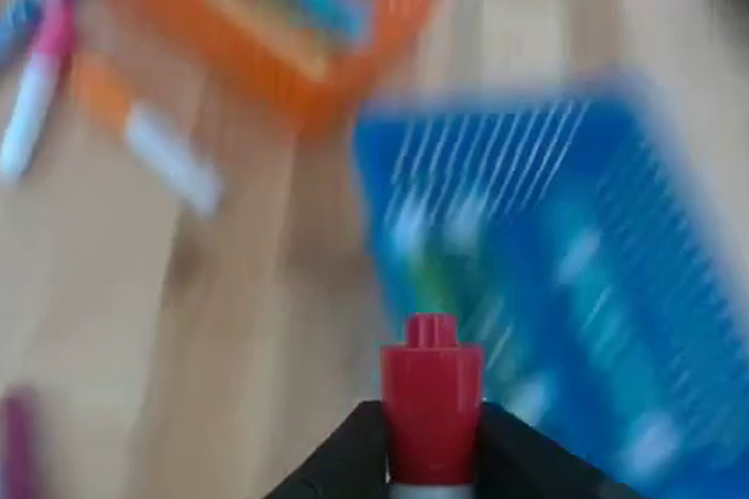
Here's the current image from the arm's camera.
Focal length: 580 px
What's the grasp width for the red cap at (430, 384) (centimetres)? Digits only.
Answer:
1.7
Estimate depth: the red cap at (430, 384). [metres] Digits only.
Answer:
0.095
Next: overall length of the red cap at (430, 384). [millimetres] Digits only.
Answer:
28
